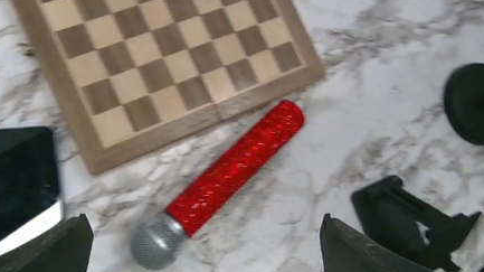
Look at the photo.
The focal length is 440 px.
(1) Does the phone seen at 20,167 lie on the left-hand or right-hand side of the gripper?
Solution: left
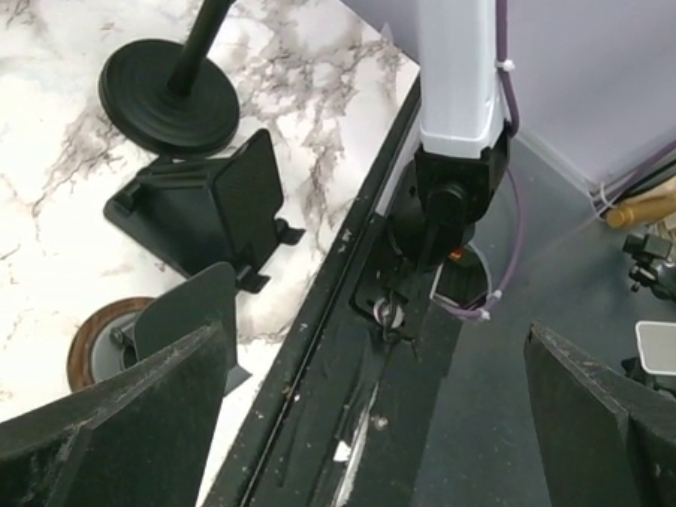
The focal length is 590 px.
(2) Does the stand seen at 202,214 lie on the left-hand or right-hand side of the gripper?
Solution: left
